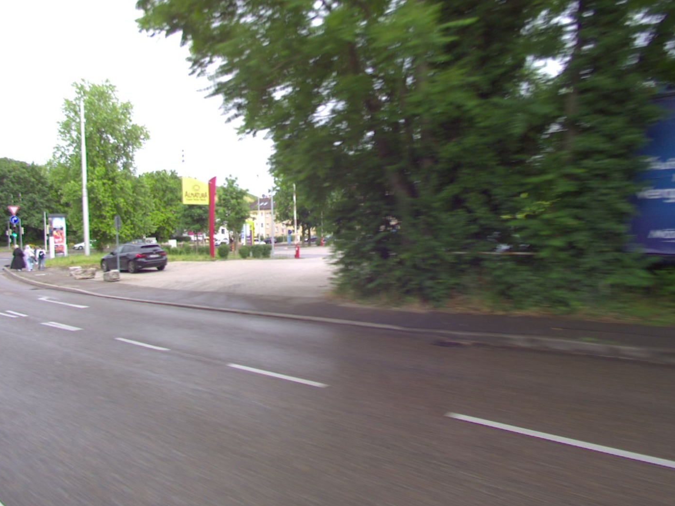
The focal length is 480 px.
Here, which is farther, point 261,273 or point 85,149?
point 85,149

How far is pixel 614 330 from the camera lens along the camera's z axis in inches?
277

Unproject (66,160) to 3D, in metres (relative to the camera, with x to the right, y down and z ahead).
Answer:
(-26.72, -8.87, 44.82)

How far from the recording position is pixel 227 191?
3679 centimetres

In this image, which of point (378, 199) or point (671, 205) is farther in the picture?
point (378, 199)

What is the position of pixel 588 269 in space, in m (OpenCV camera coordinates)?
(4.19, 0.26, 8.57)

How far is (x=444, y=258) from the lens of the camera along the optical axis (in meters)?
9.40

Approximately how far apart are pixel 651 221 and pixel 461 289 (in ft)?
10.9

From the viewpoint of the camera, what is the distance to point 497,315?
27.7 ft

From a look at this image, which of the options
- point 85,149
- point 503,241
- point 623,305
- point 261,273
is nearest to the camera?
point 623,305

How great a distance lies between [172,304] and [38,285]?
10.3 metres

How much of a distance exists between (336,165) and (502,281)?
171 inches

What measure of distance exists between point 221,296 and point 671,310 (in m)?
9.49

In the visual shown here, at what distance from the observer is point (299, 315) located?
9593 mm

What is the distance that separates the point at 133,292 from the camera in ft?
48.0

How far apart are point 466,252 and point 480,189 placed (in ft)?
4.05

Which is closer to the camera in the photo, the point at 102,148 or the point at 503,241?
the point at 503,241

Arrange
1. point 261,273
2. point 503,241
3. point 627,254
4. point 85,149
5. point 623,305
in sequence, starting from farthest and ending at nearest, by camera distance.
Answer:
point 85,149, point 261,273, point 503,241, point 627,254, point 623,305

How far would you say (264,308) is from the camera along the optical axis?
10.7 metres

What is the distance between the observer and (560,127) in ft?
31.1

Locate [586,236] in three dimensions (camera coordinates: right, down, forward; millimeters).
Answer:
(4046, -266, 8358)

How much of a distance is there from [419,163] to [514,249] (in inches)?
104

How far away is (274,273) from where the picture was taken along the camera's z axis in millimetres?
18755
